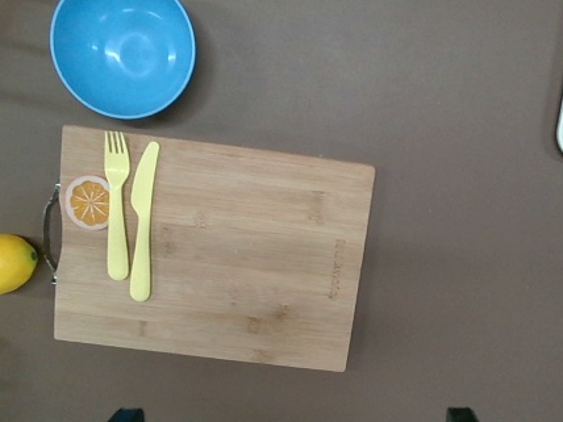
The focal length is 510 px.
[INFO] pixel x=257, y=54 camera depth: 54.2 centimetres
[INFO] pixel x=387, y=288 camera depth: 56.8 centimetres
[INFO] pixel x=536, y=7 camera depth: 51.7 centimetres
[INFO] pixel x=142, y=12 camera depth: 52.3 centimetres
